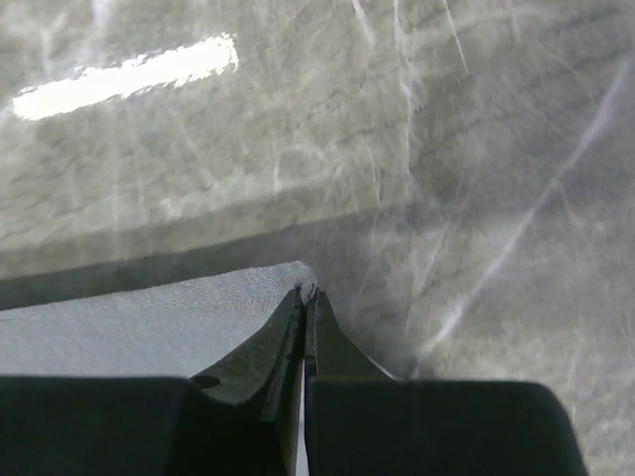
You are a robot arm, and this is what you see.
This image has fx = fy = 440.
Question: the spot at pixel [552, 261] further than 10 centimetres from cam
Yes or no?
Answer: Yes.

Question: the spot at pixel [438, 169] further than 40 centimetres from cam
Yes or no?
Answer: No.

Question: the spot at pixel [369, 338] further than 30 centimetres from cam
Yes or no?
Answer: No.

Question: the spot at pixel [327, 94] further than 37 centimetres from cam
Yes or no?
Answer: No.

Question: the spot at pixel [67, 77] further than 12 centimetres from cam
Yes or no?
Answer: Yes.

